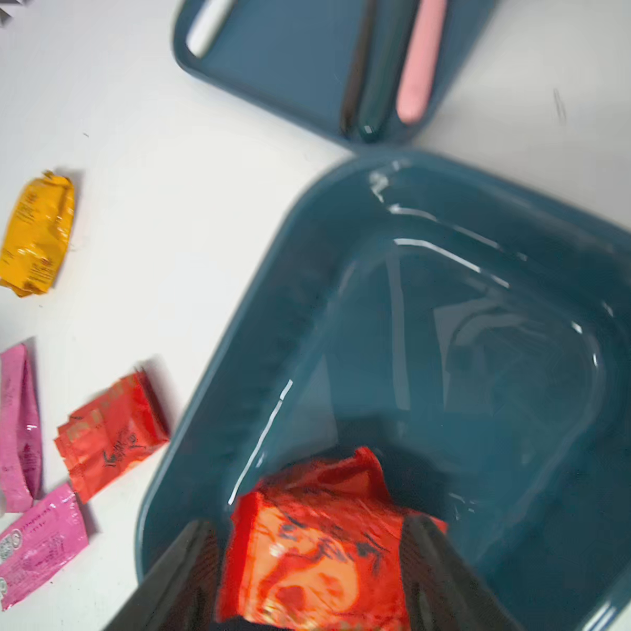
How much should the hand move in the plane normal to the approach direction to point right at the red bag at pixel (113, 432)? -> left by 123 millimetres and down by 98 millimetres
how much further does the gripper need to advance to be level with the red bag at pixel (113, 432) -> approximately 139 millimetres
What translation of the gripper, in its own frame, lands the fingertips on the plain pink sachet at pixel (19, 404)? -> left by 240 millimetres, down by 121 millimetres and forward by 198 millimetres
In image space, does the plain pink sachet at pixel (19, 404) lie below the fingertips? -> no
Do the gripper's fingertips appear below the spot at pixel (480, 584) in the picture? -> no
